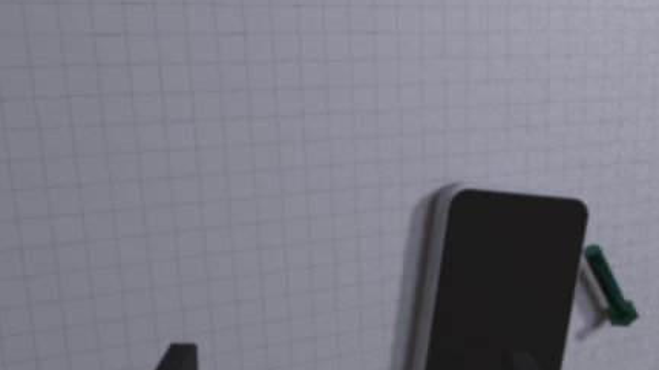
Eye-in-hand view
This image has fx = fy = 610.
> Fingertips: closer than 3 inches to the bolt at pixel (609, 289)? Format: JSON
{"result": false}
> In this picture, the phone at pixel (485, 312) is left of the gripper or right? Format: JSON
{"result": "right"}
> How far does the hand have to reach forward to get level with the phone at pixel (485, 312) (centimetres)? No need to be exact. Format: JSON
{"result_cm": 12}
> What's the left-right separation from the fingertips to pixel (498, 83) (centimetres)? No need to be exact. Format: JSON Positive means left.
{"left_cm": -6}
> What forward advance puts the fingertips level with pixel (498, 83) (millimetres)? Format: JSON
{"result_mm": 137}
